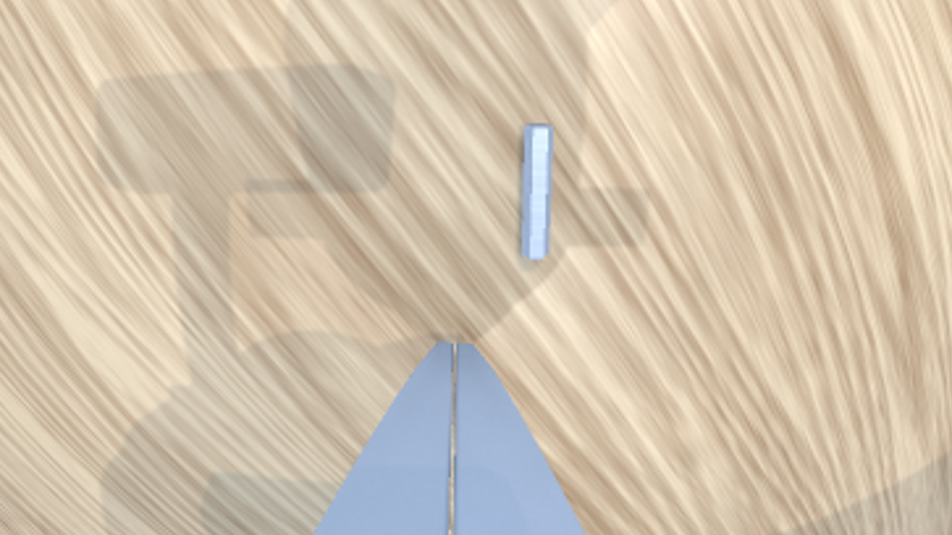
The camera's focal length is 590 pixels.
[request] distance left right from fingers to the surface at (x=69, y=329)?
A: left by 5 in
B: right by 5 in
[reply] A: left by 5 in
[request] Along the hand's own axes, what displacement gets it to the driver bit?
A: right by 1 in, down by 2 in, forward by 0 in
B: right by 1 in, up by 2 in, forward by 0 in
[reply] B: right by 1 in, up by 2 in, forward by 0 in
